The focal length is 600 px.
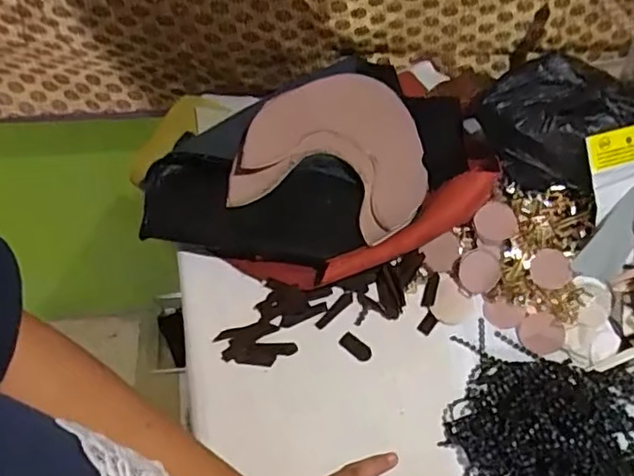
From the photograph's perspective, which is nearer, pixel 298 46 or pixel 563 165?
pixel 563 165

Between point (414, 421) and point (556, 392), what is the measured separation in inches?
4.25

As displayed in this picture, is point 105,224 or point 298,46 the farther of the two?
point 105,224

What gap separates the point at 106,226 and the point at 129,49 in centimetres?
41.2

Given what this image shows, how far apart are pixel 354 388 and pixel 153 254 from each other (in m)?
0.645

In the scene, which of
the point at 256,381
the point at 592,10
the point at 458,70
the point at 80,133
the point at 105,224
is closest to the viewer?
the point at 256,381

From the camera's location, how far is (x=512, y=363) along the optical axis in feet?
1.561

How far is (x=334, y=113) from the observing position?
552mm

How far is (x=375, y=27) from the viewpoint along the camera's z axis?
591 mm

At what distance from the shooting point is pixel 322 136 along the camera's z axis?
1.769 feet

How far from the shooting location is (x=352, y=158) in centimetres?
54.1

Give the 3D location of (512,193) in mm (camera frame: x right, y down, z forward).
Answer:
(173, -40, 531)

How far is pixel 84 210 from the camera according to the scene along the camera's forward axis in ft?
2.977

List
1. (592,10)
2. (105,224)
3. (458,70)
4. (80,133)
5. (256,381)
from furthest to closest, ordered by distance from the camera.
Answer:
1. (105,224)
2. (80,133)
3. (458,70)
4. (592,10)
5. (256,381)

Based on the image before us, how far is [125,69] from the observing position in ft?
2.099

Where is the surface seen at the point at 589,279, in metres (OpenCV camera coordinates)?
(0.224, 0.035, 0.493)

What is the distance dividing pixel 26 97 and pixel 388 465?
1.827 ft

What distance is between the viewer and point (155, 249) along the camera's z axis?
3.360 feet

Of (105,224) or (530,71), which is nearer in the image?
(530,71)

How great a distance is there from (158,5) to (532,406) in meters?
0.463

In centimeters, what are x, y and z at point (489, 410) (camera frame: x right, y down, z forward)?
(13.1, 13.1, 45.3)

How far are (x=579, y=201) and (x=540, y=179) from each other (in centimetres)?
3.9

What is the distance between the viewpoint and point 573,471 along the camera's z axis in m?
0.421
